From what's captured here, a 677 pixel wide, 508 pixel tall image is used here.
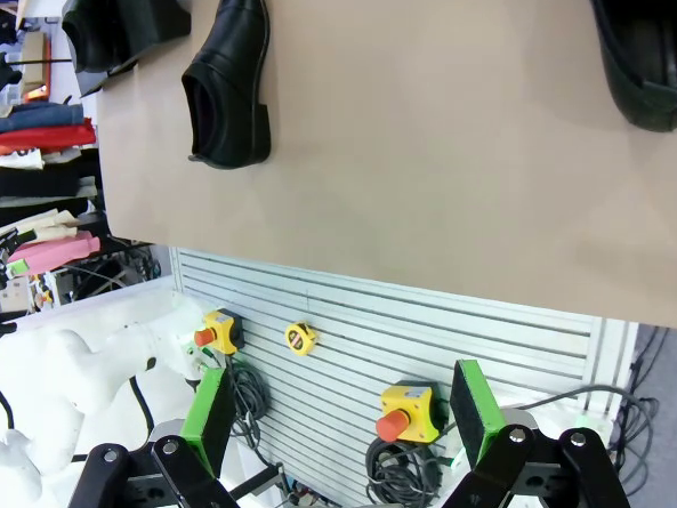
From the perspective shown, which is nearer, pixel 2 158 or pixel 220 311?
pixel 220 311

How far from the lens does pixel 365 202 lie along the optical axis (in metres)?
0.441

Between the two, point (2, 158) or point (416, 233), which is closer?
point (416, 233)

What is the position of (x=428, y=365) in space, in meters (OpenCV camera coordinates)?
(0.136, 0.169, 0.602)

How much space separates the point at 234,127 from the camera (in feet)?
1.503

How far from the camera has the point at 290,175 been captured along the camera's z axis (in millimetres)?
505

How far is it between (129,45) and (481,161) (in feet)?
2.030

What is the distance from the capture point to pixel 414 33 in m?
0.355

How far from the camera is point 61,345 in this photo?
74.3cm

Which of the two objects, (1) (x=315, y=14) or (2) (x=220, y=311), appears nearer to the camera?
(1) (x=315, y=14)

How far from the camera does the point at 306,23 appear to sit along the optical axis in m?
0.434

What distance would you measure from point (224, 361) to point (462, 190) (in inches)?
30.14

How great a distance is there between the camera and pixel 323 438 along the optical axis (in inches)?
32.17

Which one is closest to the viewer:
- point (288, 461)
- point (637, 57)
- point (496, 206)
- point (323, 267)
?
point (637, 57)

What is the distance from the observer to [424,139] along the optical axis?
1.245 ft

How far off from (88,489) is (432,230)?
366 millimetres

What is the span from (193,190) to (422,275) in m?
0.430

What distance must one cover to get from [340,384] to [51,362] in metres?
0.616

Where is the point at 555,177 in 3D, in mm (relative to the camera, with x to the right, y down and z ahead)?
(180, -63, 309)

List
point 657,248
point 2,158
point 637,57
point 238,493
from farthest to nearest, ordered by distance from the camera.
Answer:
point 2,158, point 238,493, point 657,248, point 637,57

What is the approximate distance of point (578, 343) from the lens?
1.456 feet

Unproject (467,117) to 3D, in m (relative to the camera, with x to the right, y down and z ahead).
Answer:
(0.115, -0.122, 0.346)

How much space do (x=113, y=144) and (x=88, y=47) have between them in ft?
1.118
